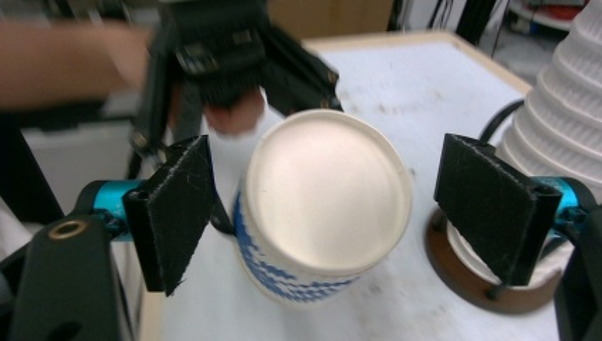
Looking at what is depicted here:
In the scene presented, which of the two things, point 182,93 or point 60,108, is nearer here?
point 182,93

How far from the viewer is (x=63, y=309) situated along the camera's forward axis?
45 mm

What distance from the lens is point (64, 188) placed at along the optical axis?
3.349 feet

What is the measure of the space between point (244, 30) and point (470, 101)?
38.0cm

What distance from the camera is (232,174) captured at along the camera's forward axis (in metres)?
0.33

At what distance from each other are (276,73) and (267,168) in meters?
0.09

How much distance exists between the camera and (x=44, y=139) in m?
1.19

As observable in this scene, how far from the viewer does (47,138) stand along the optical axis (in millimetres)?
1198

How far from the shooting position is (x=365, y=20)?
188.6 cm

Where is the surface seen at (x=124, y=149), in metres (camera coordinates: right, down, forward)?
(-0.667, -0.076, 1.160)

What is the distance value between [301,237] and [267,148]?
0.105ft

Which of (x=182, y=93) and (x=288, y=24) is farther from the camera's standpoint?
(x=288, y=24)

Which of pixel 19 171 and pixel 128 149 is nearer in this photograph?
pixel 19 171

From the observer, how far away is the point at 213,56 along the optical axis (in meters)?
0.17

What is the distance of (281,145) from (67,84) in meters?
0.29

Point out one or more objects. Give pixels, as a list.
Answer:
- cup (323, 206)

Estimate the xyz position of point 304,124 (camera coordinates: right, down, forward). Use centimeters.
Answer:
(0.1, -1.7, 11.2)

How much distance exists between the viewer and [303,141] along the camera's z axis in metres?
0.11
